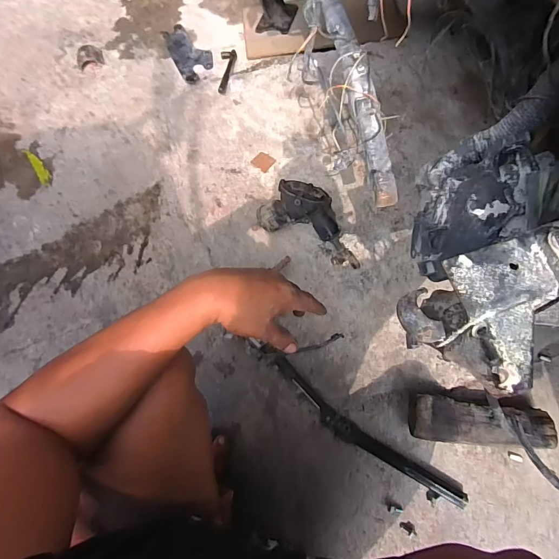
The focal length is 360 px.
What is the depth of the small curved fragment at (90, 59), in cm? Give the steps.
Opposite edges: (76, 58), (104, 58)
Real size ~ 8.9 cm
Apparent size = 104 - 76 = 28 px
Depth = focal length * real size / apparent size = 360 * 8.9 / 28 = 114.4 cm
